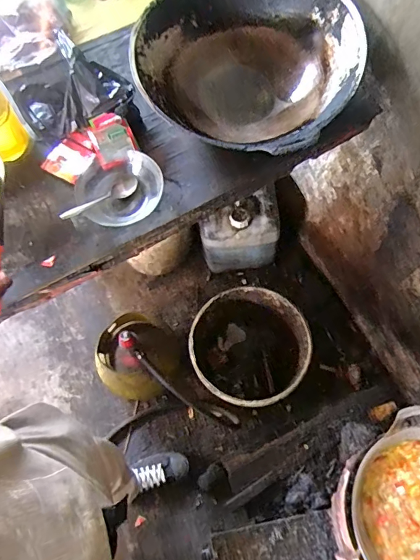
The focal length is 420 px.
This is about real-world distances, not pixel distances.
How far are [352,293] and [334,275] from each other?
0.279 feet

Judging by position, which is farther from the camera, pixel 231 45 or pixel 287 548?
pixel 231 45

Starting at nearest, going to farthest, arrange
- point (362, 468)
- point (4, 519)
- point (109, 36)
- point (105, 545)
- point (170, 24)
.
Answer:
point (4, 519)
point (105, 545)
point (362, 468)
point (170, 24)
point (109, 36)

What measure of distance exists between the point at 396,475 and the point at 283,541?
0.761 ft

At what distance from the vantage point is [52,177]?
2.721 ft

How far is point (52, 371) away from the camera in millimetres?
1395

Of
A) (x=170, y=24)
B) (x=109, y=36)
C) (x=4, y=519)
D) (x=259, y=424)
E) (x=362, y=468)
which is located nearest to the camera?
(x=4, y=519)

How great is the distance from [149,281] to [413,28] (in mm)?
1074

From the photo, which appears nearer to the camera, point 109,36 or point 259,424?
point 109,36

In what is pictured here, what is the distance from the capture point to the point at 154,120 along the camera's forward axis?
887 millimetres

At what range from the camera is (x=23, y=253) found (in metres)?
0.77

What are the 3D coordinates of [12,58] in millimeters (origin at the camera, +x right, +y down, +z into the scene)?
(-413, -464, 889)

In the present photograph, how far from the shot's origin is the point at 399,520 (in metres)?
0.71

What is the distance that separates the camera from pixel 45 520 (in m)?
0.35

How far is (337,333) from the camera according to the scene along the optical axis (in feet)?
4.82

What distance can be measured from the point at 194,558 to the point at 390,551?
2.356ft

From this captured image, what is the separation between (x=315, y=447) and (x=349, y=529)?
0.19 m

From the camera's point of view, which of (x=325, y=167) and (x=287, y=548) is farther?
(x=325, y=167)

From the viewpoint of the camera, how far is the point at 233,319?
1.40 meters

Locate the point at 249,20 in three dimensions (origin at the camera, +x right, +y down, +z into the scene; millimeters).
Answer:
(85, -551, 903)

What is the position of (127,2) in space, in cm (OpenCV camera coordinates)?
(-19.3, -65.1, 99.5)

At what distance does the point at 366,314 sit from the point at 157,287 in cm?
71.1

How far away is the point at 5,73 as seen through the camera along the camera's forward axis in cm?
89.7
